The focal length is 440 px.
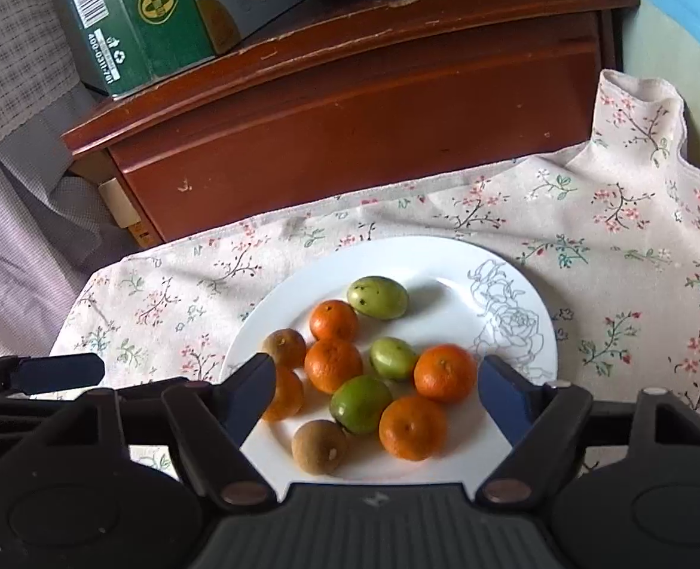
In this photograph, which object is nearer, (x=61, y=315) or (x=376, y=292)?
(x=376, y=292)

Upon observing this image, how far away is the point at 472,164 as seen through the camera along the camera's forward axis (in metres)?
0.350

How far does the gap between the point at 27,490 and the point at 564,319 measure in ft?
0.860

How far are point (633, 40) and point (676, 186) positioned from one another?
0.123m

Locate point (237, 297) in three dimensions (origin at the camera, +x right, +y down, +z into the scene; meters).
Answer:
(-0.089, 0.011, 0.346)

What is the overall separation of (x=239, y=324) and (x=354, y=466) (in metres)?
0.149

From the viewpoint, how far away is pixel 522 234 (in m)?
0.300

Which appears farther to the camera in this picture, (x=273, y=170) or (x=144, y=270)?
(x=144, y=270)

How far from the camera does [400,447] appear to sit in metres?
0.201

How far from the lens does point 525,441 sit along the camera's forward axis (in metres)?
0.071

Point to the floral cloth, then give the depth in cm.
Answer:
(650, 238), 25.7 cm

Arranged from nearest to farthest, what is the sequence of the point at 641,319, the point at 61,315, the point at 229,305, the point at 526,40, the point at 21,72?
the point at 641,319, the point at 526,40, the point at 229,305, the point at 21,72, the point at 61,315

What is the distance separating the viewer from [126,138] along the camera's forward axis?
341 millimetres

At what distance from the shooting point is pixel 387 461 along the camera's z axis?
215 mm

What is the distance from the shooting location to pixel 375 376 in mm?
251

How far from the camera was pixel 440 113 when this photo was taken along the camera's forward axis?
0.320 meters

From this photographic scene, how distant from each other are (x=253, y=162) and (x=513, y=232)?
0.217 m

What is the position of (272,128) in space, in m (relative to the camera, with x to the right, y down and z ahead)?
(-0.062, -0.123, 0.334)
